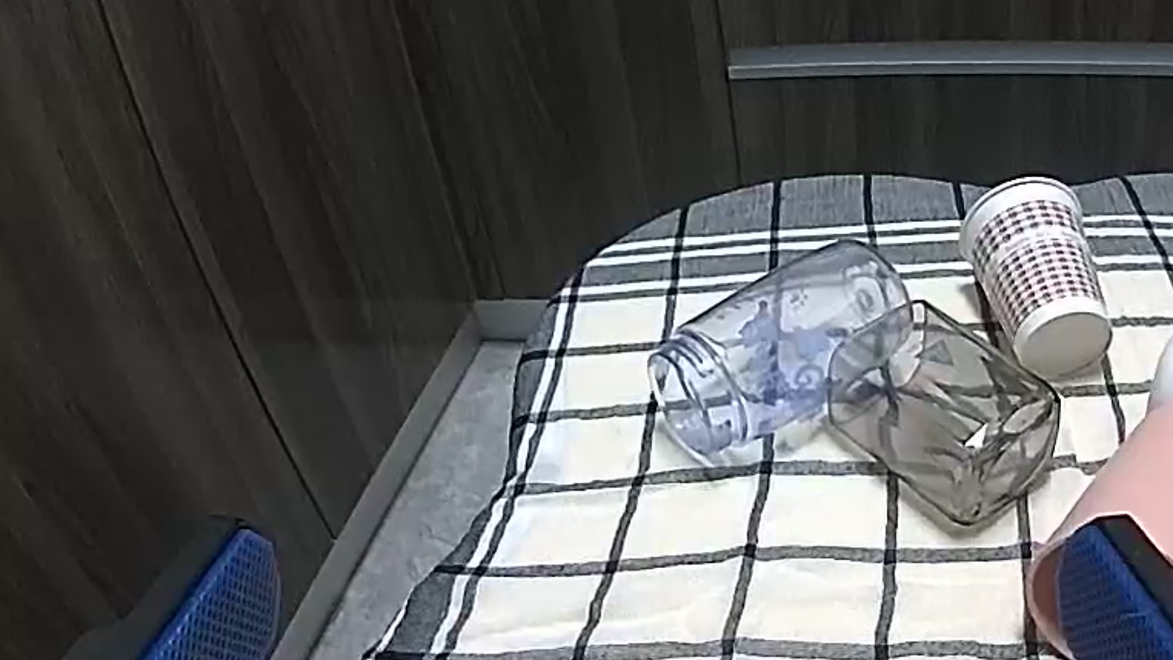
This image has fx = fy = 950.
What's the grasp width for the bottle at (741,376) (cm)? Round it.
Probably around 7 centimetres.
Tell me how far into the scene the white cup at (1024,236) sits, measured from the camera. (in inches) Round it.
Around 19 inches.
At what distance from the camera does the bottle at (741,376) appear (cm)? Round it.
Maybe 42 centimetres.
